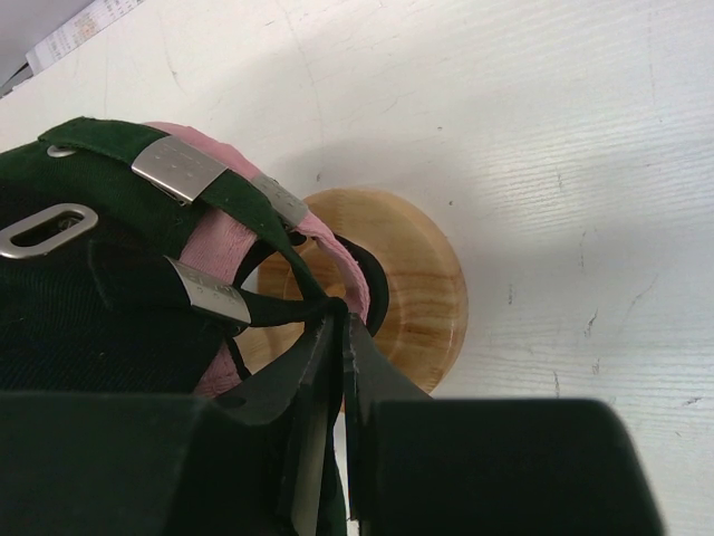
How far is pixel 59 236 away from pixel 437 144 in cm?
21.7

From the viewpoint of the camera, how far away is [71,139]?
0.113 metres

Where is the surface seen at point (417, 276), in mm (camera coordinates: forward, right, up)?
(263, 36, -1)

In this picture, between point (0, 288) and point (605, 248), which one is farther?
point (605, 248)

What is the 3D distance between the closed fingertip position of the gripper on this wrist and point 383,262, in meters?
0.122

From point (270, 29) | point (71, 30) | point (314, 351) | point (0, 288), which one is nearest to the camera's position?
point (0, 288)

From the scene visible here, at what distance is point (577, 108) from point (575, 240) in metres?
0.069

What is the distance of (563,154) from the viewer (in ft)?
0.764

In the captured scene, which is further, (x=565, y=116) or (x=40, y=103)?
(x=40, y=103)

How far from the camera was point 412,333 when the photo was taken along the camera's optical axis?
272 mm

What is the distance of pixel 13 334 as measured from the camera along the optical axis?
0.268 feet

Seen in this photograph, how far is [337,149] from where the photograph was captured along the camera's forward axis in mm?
299

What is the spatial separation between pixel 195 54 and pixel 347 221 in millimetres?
205

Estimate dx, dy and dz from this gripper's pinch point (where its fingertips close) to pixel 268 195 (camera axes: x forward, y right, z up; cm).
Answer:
(0.0, -2.4, 4.3)

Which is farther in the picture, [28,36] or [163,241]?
[28,36]

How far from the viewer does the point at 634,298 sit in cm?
22.8

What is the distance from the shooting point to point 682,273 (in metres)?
0.216

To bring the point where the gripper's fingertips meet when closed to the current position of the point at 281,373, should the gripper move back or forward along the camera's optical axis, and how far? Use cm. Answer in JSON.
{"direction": "back", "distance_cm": 5.7}

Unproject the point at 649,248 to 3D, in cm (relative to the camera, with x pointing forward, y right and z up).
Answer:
(22.1, 14.9, 1.3)

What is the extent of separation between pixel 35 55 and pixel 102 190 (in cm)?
51.4

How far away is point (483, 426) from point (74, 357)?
0.273 ft

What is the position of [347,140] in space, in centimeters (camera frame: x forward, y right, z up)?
(29.4, -0.7, 9.1)

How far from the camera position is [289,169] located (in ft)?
1.054

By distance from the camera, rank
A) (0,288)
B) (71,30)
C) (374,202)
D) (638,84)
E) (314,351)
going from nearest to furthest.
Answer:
(0,288)
(314,351)
(638,84)
(374,202)
(71,30)

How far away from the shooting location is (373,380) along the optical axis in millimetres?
88

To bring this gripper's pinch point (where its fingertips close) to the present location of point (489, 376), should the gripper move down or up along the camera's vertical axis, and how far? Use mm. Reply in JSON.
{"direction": "down", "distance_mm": 47}

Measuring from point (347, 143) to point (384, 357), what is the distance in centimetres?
22.1
